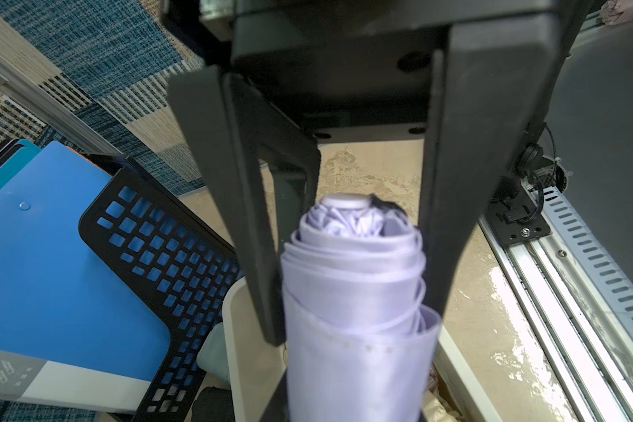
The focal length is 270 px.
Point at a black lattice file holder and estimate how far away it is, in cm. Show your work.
Pixel: (174, 261)
Edges: (145, 171), (189, 408)
Size in pixels = √((189 - 145)² + (408 - 171)²) = 241 px
Real size ≈ 33.6 cm
Distance from the camera = focal length × real size / size in pixels = 270 × 33.6 / 241 = 37.6 cm
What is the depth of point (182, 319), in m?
0.385
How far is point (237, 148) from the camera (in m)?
0.070
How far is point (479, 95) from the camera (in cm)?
5.6
